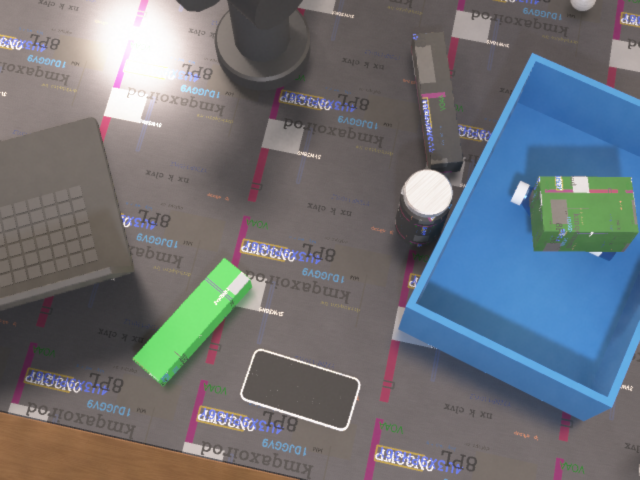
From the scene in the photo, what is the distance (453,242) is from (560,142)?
0.700ft

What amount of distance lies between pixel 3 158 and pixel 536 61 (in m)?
0.73

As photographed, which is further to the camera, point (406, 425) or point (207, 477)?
point (207, 477)

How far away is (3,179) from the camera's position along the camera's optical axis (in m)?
1.25

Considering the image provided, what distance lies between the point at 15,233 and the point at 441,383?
59.7 centimetres

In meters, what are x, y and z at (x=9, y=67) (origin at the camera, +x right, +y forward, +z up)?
(-0.447, 1.323, 0.248)

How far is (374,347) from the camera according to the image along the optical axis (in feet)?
3.91

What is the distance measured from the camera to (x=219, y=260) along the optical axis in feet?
4.04

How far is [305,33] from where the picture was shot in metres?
1.30

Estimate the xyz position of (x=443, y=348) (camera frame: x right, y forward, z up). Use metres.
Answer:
(0.158, 1.175, -0.139)

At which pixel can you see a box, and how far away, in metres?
[193, 322], 1.162 metres

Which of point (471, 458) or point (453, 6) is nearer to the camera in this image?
point (471, 458)

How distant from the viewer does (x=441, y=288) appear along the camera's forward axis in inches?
47.77

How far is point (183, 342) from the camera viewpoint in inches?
45.44

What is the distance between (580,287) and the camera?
121.3 cm

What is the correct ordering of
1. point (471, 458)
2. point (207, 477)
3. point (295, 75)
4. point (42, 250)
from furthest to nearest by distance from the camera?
point (207, 477) > point (295, 75) > point (42, 250) > point (471, 458)

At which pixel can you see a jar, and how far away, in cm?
(423, 207), 111.9 cm

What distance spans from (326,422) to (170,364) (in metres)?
0.21

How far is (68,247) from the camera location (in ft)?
4.01
